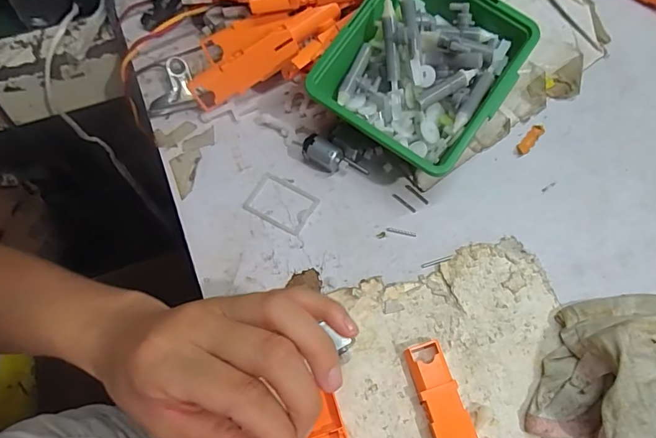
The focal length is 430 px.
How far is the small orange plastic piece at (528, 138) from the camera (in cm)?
32.4
